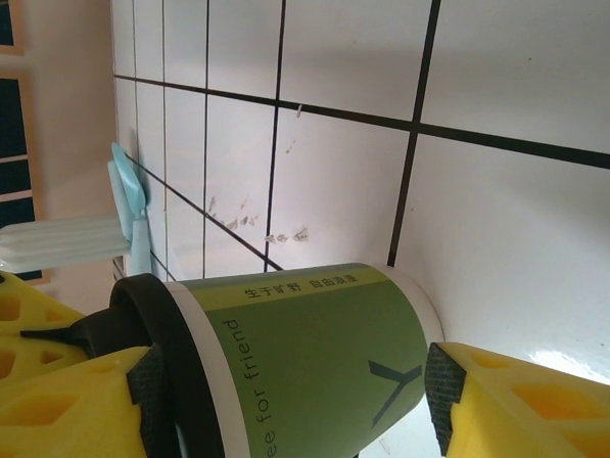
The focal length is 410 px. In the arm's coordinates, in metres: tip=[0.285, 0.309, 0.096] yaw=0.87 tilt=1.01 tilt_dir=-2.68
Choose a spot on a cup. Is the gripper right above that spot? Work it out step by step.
Cup: pixel (308, 345)
Where the gripper would land: (495, 294)
Error right in the picture ≈ -0.018 m
Error up in the picture ≈ -0.006 m
Picture right, in the arm's axes = (cos(yaw), sin(yaw)) = (cos(0.87), sin(0.87)) = (0.645, 0.764)
Picture up, in the arm's axes = (-sin(yaw), cos(yaw)) = (-0.764, 0.645)
Move = error right × picture right + error up × picture up = -0.018 × (0.645, 0.764) + (-0.006) × (-0.764, 0.645) = (-0.007, -0.018) m
New position = tip + move = (0.285, 0.309) + (-0.007, -0.018) = (0.278, 0.291) m
Distance to move = √((-0.007)² + (-0.018)²) = 0.019 m
Lined up (within 0.02 m)? 0.019 < 0.02, so yes
